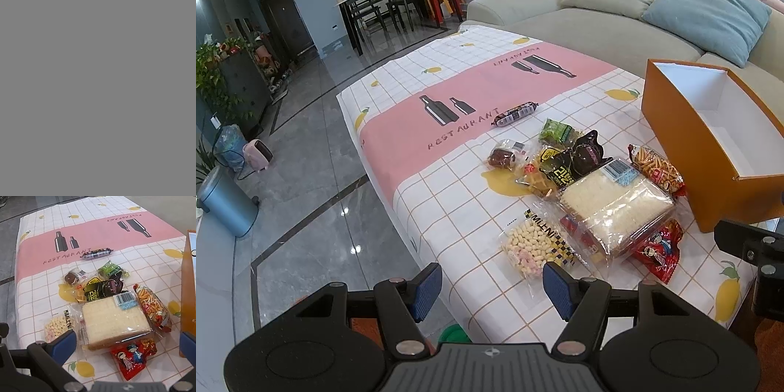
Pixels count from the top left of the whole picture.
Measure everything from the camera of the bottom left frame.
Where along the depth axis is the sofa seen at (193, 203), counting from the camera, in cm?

It's 86 cm away.

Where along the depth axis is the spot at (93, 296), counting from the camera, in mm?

Maybe 422 mm.

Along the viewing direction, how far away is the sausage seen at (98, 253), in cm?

Approximately 57 cm.

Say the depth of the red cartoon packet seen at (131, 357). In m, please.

0.31 m, roughly.

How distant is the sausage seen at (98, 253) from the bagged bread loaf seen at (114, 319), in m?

About 0.29 m.

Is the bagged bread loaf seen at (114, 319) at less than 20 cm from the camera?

no

